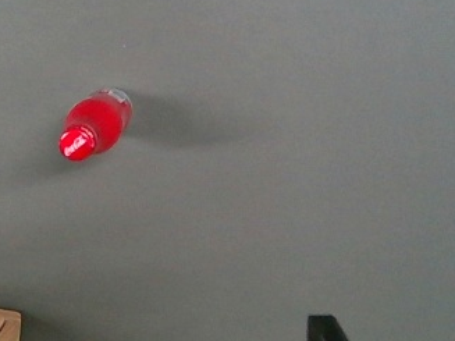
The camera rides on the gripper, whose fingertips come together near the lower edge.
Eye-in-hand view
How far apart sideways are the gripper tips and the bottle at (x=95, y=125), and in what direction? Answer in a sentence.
The TCP must translate sideways to align with the bottle at (x=95, y=125), by 62 mm left.
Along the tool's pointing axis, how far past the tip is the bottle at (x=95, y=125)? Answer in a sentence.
In the gripper's forward direction, the gap from the tips to the bottle at (x=95, y=125) measures 311 mm.
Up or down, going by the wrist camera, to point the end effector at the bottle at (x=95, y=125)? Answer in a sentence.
To aim directly at the bottle at (x=95, y=125), the end effector must shift, in its own camera frame, up.
